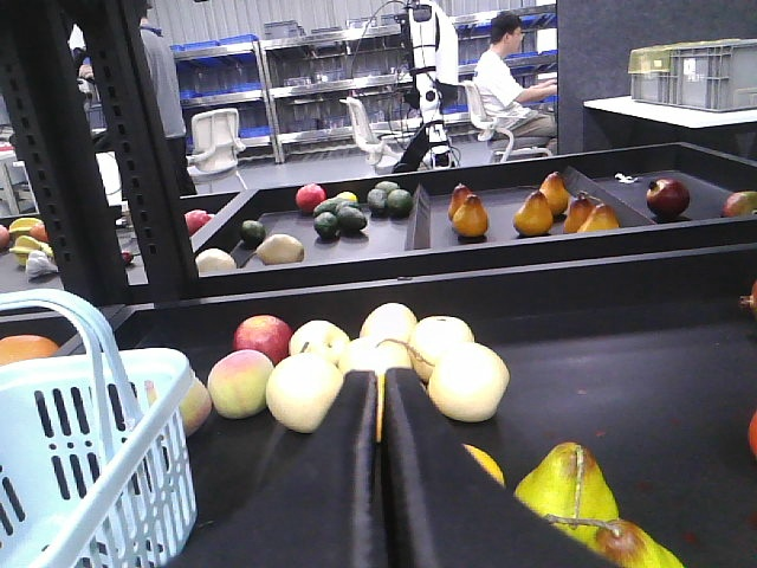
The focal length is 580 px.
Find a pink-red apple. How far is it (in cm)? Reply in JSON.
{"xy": [311, 194], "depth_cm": 154.6}
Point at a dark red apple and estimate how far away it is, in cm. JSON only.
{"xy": [668, 198], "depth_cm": 114.2}
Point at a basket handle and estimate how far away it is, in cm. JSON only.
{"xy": [96, 331], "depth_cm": 37.4}
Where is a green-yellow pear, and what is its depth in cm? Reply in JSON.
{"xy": [565, 485], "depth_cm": 41.1}
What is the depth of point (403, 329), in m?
0.717
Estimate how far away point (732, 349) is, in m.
0.687
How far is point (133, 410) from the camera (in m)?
0.404
